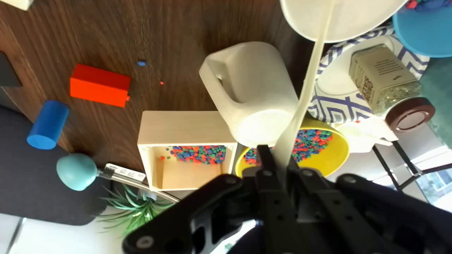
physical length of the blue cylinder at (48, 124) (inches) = 3
